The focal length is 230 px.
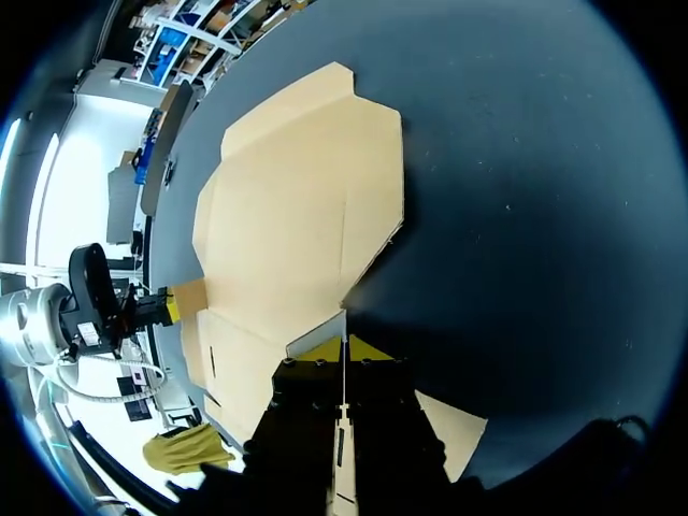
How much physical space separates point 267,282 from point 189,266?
20.1 cm

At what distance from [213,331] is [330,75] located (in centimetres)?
27.9

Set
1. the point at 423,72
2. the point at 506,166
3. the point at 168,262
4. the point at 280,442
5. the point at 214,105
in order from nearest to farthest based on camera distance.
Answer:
the point at 280,442
the point at 506,166
the point at 423,72
the point at 214,105
the point at 168,262

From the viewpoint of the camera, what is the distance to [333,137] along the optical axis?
13.0 centimetres

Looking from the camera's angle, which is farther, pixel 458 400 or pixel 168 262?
pixel 168 262

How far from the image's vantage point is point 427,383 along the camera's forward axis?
0.309ft

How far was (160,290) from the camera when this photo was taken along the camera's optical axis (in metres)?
0.196

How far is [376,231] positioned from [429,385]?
0.268 feet

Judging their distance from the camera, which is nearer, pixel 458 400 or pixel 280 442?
pixel 280 442

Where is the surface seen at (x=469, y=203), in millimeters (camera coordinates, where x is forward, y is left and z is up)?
(88, -55, 24)

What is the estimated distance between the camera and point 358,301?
0.118m

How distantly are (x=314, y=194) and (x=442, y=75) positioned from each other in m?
0.111

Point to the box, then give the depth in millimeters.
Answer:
[300,215], 142 millimeters

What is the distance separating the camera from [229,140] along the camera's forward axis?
0.723 feet

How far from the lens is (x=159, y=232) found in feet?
1.515

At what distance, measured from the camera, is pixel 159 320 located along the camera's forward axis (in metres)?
0.175

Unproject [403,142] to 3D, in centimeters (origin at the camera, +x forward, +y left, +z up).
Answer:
(10.6, -3.0, 6.2)

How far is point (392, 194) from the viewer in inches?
4.23
